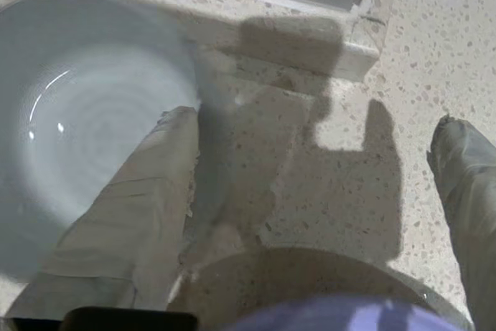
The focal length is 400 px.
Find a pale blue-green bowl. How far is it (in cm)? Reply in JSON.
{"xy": [34, 130], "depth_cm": 20.2}
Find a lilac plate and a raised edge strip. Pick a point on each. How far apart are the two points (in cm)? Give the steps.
Lilac plate: at (338, 329), depth ≈ 19.6 cm
Raised edge strip: at (282, 55), depth ≈ 21.0 cm
Offset in the image plane ≈ 13.9 cm
Depth offset = 21.0 - 19.6 = 1.4 cm
Straight-line distance = √(offset in the image plane² + depth offset²) = √(13.9² + 1.4²) = 14.0 cm
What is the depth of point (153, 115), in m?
0.21
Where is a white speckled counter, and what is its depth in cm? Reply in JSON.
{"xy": [488, 18], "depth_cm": 22.7}
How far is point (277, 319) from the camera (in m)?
0.19
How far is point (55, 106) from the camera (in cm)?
20.9
